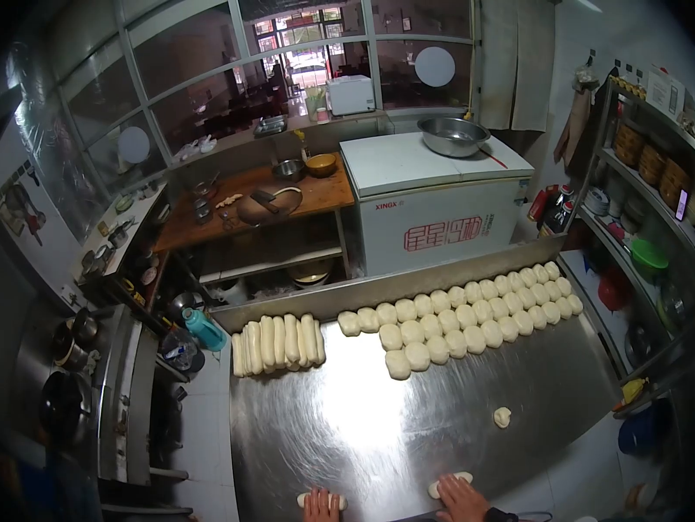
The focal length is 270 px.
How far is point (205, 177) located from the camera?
5.054ft

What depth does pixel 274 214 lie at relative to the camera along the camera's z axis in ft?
4.095

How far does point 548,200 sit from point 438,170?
1539 millimetres

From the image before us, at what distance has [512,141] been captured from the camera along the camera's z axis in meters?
1.904

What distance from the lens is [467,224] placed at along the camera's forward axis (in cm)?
149.3

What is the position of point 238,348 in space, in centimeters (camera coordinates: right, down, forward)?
(-33.1, 26.2, 72.8)

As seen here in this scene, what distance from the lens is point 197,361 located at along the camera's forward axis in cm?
148.8

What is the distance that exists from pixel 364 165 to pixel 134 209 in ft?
5.149

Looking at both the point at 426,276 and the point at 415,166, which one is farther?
the point at 415,166

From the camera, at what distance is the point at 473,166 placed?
1.254 meters

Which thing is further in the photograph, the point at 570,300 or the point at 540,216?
the point at 540,216

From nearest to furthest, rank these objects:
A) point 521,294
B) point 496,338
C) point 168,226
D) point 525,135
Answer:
point 496,338, point 521,294, point 168,226, point 525,135

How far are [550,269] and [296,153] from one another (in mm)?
1486

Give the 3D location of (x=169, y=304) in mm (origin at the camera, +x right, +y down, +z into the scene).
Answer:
(-1345, 318, 1671)

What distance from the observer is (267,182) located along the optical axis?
4.561ft

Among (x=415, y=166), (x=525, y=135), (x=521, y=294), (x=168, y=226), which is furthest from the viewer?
(x=525, y=135)

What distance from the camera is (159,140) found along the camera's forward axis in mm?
1342

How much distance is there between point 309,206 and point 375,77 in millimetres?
929

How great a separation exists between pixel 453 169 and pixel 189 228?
150.9 cm

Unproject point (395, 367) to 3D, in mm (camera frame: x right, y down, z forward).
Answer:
(120, 264, 622)

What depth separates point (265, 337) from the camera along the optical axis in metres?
0.671

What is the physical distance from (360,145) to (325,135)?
262 mm

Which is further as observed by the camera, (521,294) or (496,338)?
(521,294)
